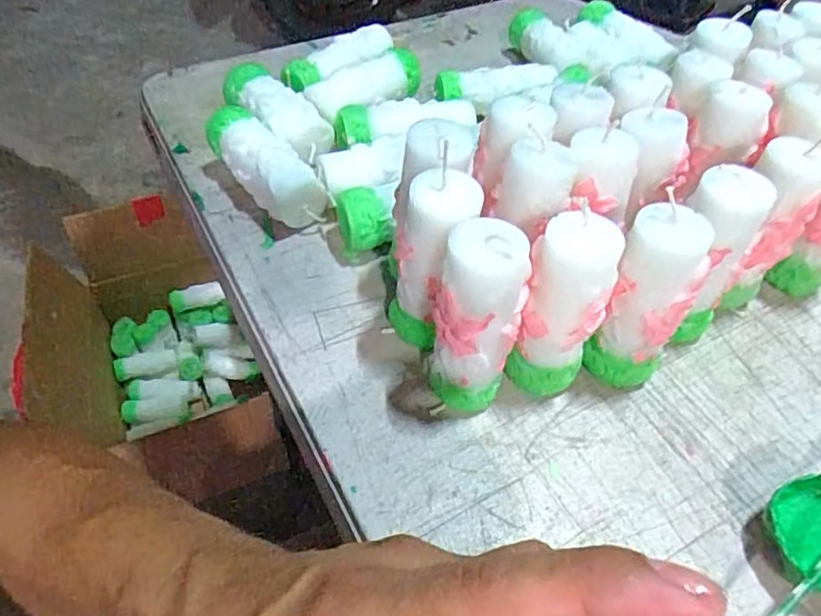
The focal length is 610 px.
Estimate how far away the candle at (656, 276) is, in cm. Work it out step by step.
Edges: (688, 207), (607, 384)
True size: about 10.3 cm
Apparent size = sqrt((688 - 607)^2 + (384 - 207)^2) = 195 px
Distance = focal length * true size / apparent size = 610 * 10.3 / 195 = 32.2 cm
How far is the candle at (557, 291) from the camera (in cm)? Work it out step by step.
Edges: (587, 207), (544, 397)
True size: about 10.1 cm
Apparent size = sqrt((587 - 544)^2 + (397 - 207)^2) = 195 px
Distance = focal length * true size / apparent size = 610 * 10.1 / 195 = 31.6 cm
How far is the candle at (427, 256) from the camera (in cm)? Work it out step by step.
Edges: (460, 171), (398, 337)
True size: about 9.6 cm
Apparent size = sqrt((460 - 398)^2 + (337 - 171)^2) = 177 px
Distance = focal length * true size / apparent size = 610 * 9.6 / 177 = 33.1 cm
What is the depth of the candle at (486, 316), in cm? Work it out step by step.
Edges: (497, 218), (455, 413)
True size: about 10.1 cm
Apparent size = sqrt((497 - 455)^2 + (413 - 218)^2) = 199 px
Distance = focal length * true size / apparent size = 610 * 10.1 / 199 = 31.0 cm
